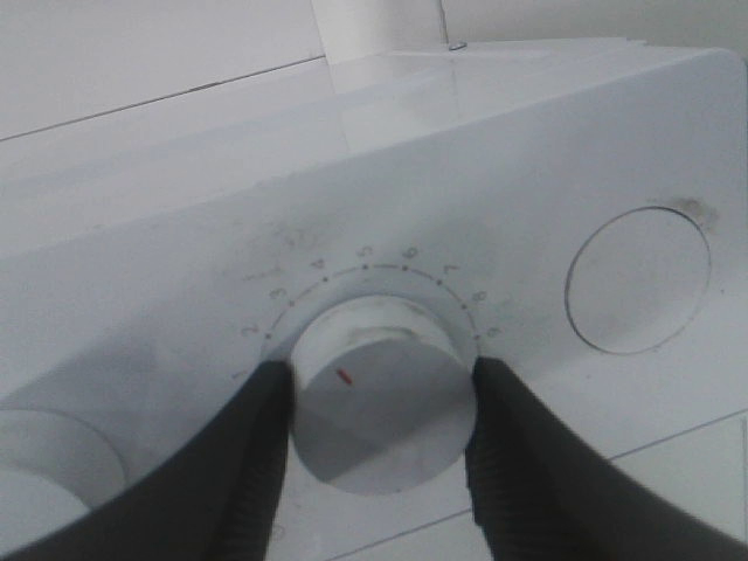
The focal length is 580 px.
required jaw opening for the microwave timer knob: 1.3 inches
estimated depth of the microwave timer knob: 4.3 inches
